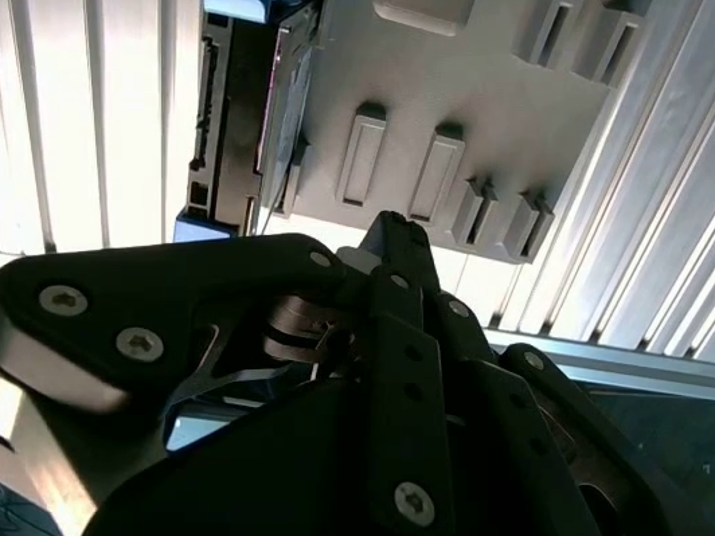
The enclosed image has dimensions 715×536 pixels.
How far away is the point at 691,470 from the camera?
5.105 feet

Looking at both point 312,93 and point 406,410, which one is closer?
point 406,410

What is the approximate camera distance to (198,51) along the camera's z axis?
0.984 feet

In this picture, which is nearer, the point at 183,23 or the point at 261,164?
the point at 261,164

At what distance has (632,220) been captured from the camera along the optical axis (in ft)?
1.145

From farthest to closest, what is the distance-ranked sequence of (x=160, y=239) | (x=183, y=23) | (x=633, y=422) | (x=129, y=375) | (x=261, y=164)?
(x=633, y=422)
(x=160, y=239)
(x=183, y=23)
(x=261, y=164)
(x=129, y=375)

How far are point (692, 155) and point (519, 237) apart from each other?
118 millimetres

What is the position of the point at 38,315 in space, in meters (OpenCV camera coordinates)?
(-0.044, 0.006, 0.072)

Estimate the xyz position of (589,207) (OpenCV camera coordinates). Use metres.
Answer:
(0.150, -0.039, 0.345)

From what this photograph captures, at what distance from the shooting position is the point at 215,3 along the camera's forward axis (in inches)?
5.55

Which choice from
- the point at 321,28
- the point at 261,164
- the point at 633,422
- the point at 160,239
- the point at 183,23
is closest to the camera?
the point at 261,164

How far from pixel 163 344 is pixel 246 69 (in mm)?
108

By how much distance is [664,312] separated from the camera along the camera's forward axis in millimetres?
386

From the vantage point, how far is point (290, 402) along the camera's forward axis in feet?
0.272

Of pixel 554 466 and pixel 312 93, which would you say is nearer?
pixel 554 466

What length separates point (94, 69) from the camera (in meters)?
0.304

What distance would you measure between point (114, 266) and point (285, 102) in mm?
124

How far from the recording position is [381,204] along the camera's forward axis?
1.100 feet

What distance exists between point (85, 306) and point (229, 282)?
0.082ft

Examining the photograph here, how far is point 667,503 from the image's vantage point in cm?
9.0

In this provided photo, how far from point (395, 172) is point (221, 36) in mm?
183

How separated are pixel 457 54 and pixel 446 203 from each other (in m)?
0.087

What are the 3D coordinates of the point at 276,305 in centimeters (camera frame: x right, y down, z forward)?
(-1.7, 0.8, 11.0)
